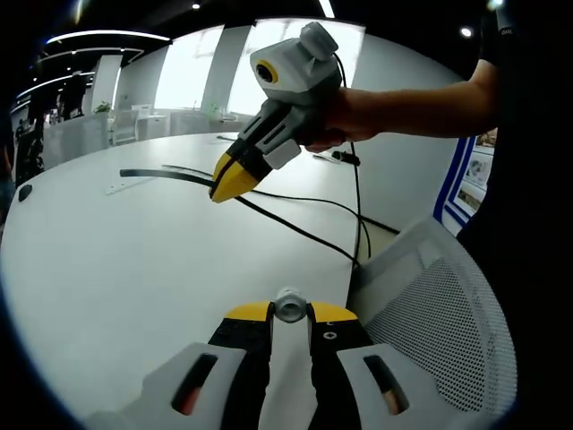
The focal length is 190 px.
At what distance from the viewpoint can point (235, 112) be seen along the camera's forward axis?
8.759 feet

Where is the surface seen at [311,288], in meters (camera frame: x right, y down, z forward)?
(0.033, 0.110, 0.279)

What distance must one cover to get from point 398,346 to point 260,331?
0.213 metres

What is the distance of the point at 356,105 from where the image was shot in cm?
16.3

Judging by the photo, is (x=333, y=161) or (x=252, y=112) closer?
(x=333, y=161)

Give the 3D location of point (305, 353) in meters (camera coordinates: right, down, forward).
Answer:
(0.019, 0.160, 0.180)

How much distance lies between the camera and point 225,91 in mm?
2533

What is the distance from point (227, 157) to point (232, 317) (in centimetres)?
15.6

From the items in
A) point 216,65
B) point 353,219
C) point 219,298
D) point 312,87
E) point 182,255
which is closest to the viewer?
point 312,87

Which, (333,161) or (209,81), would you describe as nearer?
(333,161)

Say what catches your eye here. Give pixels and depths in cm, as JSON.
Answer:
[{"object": "gland", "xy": [290, 305], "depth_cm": 12.2}]

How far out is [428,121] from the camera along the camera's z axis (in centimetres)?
16.4

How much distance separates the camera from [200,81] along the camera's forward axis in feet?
8.510

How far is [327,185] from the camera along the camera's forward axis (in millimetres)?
775

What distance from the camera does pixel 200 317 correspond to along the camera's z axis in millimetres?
185

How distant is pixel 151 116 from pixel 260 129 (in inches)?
148.48

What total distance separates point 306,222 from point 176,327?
1.179ft

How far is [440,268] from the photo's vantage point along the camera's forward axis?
0.196 meters
